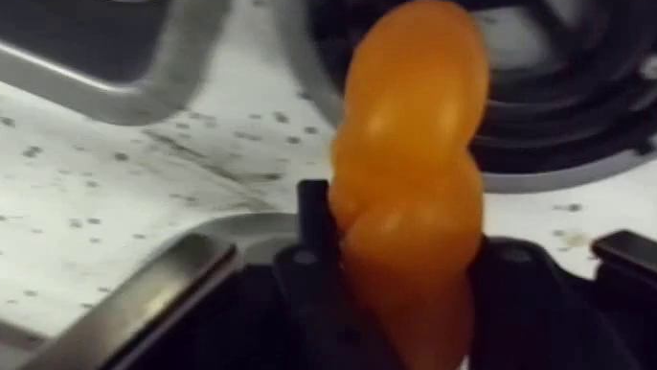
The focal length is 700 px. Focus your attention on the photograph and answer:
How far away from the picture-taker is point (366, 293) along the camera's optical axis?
0.433 feet

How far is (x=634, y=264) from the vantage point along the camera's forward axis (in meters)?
0.13

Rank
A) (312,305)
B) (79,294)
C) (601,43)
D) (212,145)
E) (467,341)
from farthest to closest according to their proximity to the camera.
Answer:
(79,294)
(212,145)
(601,43)
(467,341)
(312,305)

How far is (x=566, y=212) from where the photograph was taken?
0.24m

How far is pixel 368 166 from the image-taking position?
5.42 inches

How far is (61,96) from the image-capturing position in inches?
8.90

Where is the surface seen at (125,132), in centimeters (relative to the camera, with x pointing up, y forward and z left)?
(1.8, 23.6, 7.0)

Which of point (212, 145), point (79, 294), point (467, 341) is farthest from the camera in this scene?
point (79, 294)

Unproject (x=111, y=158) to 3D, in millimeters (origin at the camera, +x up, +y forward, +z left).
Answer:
(9, 243, 77)

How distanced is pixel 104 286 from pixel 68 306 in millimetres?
22

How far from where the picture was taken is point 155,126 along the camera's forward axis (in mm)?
234

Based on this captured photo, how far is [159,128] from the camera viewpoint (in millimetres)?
234

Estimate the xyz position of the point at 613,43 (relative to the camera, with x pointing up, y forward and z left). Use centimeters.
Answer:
(3.8, 19.4, -7.5)

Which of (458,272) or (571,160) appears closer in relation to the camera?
(458,272)

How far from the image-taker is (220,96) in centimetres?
22.5

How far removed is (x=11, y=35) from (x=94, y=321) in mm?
146

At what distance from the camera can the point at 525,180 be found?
0.22 meters

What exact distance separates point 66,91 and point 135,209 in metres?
0.05

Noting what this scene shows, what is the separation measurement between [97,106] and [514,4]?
13.3cm

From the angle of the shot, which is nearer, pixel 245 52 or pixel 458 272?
pixel 458 272

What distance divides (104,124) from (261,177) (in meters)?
0.06

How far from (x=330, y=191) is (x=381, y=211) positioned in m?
0.02
